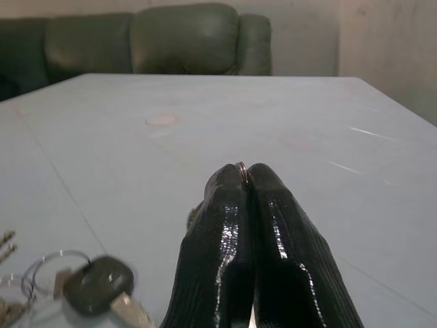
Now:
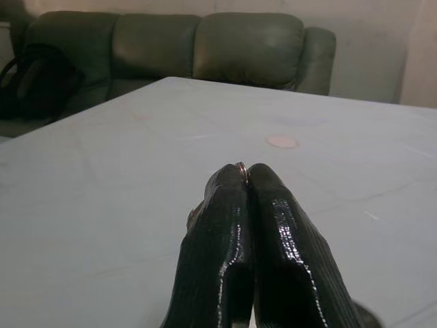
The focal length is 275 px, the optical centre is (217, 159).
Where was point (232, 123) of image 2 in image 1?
[124, 111]
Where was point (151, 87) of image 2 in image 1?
[70, 88]
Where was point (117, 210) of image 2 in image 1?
out of view
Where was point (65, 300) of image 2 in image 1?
out of view
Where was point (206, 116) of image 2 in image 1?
[101, 108]
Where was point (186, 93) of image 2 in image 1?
[105, 90]
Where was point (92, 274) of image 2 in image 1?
out of view
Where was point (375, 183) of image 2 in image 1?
[235, 151]
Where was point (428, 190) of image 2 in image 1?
[285, 151]
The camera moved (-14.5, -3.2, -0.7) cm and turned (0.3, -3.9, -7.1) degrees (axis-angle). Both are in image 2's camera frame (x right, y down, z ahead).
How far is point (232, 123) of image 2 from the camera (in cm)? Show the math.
In image 1: (124, 111)
Lens distortion: small
Without the rotation = (124, 111) rotated by (-0.3, 3.9, 7.1) degrees = (151, 104)
Disparity in x = 151 - 232 = -81 px
Pixels from centre = 151 - 217 = -66 px
Depth = (focal length * move right - pixels from centre * move ahead) / disparity = (275 * (-14.5) - (-66) * (-0.7)) / (-81) = (-3987.5 - 46.2) / (-81) = -4033.7 / (-81) = 49.8 cm
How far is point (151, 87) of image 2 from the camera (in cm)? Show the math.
In image 1: (70, 88)
Lens distortion: small
Without the rotation = (70, 88) rotated by (-0.3, 3.9, 7.1) degrees = (103, 76)
Disparity in x = 103 - 151 = -48 px
Pixels from centre = 103 - 217 = -114 px
Depth = (focal length * move right - pixels from centre * move ahead) / disparity = (275 * (-14.5) - (-114) * (-0.7)) / (-48) = (-3987.5 - 79.8) / (-48) = -4067.3 / (-48) = 84.7 cm
